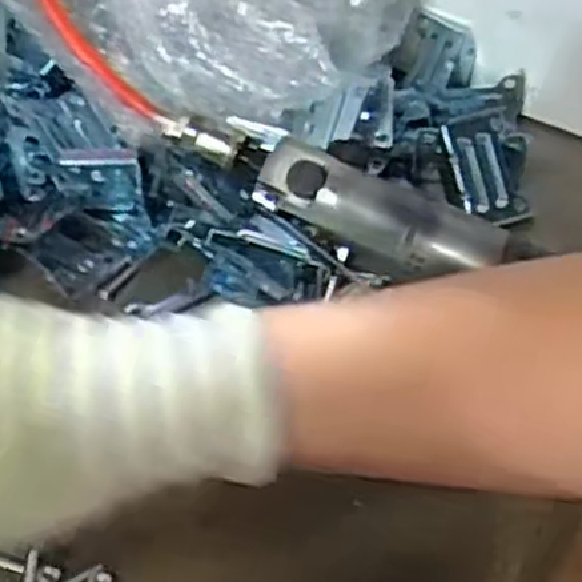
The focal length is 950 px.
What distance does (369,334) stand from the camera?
0.934ft

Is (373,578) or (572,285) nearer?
(572,285)

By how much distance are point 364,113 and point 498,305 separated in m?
0.225

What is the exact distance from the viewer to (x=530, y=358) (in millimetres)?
295

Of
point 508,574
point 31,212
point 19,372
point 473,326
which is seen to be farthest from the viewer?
point 31,212

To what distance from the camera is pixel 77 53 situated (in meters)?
0.468

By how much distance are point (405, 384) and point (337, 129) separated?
260mm

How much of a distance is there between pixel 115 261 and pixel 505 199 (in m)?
0.207

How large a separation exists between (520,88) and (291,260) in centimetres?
18.1

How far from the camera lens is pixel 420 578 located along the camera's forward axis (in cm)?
36.5

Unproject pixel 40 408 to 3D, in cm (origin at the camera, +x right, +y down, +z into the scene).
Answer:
(-6.3, 3.0, 24.2)

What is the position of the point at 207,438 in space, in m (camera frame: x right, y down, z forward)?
(-0.023, 0.041, 0.263)

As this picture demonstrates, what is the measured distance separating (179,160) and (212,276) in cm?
6.0

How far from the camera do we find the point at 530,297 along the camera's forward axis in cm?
30.5

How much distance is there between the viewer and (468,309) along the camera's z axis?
29.5cm

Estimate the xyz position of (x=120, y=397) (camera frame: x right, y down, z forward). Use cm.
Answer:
(-4.5, 2.8, 25.2)

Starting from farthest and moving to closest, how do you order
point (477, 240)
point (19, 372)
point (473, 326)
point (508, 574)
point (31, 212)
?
point (31, 212) → point (477, 240) → point (508, 574) → point (473, 326) → point (19, 372)

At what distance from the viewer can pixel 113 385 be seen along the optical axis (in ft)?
0.829

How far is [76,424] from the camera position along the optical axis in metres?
0.246

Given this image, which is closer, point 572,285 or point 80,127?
point 572,285

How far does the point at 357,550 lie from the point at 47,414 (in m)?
0.169

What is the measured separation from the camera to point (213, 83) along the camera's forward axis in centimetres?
47.3

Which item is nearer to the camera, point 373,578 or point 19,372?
point 19,372
